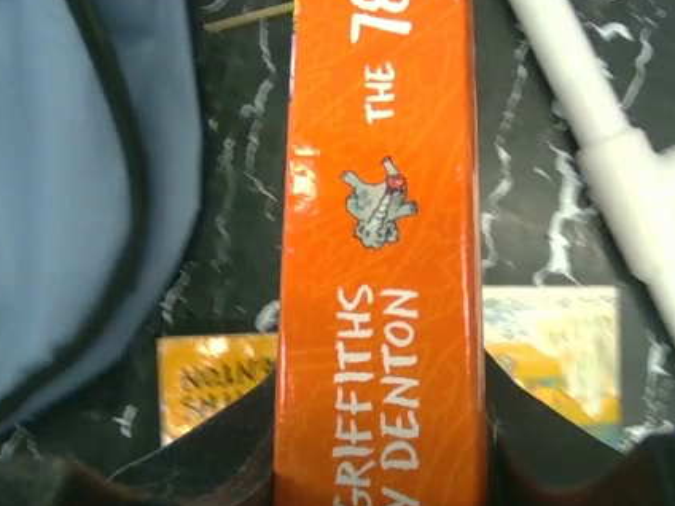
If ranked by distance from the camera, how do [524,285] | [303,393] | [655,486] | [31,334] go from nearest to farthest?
1. [655,486]
2. [303,393]
3. [31,334]
4. [524,285]

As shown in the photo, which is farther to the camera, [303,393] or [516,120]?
[516,120]

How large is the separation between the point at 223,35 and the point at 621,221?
230mm

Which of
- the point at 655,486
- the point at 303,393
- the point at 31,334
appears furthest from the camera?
the point at 31,334

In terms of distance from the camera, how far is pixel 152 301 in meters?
0.36

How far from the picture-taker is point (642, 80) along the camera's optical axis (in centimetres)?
34.4

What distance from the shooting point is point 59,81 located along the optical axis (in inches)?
12.09

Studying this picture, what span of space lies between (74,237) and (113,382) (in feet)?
0.35

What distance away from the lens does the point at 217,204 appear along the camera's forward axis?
14.84 inches

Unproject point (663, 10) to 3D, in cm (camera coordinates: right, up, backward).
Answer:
(16.9, 12.6, -34.3)

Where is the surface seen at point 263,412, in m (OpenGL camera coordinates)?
(-0.010, -0.022, -0.098)

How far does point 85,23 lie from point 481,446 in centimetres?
28.8

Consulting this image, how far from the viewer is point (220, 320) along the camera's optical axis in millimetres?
374

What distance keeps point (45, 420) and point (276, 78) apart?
0.22 metres

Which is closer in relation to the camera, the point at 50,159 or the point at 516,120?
the point at 50,159

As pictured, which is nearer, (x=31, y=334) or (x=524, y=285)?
(x=31, y=334)

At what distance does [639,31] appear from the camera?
345mm

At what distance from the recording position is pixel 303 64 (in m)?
0.09

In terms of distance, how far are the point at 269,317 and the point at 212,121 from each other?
0.11 metres

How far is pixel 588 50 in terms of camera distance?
0.32 m

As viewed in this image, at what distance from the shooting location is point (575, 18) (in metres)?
0.33

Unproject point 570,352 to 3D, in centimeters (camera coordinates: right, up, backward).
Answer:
(11.1, -4.7, -31.9)

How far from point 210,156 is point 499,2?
174 millimetres
